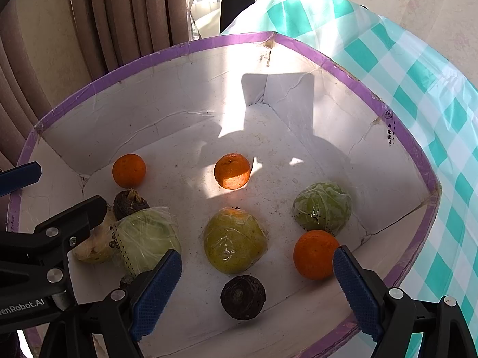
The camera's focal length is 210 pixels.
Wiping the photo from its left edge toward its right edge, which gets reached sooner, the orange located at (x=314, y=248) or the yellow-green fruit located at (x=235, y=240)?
the yellow-green fruit
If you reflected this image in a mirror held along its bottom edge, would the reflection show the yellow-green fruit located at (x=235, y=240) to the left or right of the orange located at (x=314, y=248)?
left
